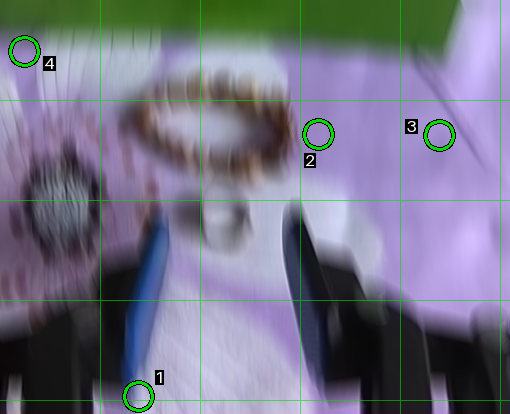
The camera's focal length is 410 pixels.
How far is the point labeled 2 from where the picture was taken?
7.0 in.
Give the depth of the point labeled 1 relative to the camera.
5.5 in.
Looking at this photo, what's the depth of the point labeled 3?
6.8 in.
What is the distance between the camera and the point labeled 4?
8.5 in.
